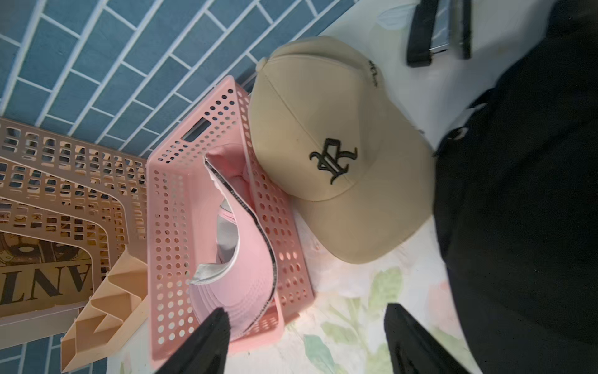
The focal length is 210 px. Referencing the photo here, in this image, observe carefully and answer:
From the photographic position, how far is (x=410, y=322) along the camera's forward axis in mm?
75

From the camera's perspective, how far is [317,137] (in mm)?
214

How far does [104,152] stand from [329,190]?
544 millimetres

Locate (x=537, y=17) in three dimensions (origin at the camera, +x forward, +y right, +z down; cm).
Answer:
(20.4, 22.9, -16.0)

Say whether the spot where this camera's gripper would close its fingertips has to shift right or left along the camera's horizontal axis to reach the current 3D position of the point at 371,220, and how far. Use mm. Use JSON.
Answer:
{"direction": "right", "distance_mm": 77}

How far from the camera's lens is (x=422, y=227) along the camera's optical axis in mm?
223

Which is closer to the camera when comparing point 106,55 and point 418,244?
point 418,244

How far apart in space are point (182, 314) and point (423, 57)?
1.623 ft

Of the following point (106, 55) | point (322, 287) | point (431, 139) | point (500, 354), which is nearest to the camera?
point (500, 354)

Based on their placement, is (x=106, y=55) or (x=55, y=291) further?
(x=55, y=291)

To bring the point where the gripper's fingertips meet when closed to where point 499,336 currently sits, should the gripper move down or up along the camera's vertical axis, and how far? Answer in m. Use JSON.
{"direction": "down", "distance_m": 0.056}

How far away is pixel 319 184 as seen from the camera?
24.6 centimetres

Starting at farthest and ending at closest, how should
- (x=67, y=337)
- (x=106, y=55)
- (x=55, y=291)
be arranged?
(x=67, y=337) → (x=55, y=291) → (x=106, y=55)

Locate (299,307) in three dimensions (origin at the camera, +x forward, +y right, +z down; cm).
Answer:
(23.8, -0.2, 12.0)

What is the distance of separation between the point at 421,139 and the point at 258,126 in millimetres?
181

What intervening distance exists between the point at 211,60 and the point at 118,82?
0.177 meters

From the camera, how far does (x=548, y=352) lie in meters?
0.151

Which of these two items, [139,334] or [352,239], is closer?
[352,239]

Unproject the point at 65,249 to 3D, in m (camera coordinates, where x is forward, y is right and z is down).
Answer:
(0.460, -0.519, 0.114)

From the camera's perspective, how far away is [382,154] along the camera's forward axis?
239 millimetres

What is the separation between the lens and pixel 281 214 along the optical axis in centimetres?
27.8

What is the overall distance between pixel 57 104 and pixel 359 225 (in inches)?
22.63

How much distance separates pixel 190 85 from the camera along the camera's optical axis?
0.416 meters

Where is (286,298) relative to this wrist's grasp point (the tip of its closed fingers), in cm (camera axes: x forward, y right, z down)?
(12.7, -1.7, 5.2)

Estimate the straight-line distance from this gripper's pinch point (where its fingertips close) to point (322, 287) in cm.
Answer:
18.8

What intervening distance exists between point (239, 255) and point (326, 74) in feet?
0.630

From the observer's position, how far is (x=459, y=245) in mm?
179
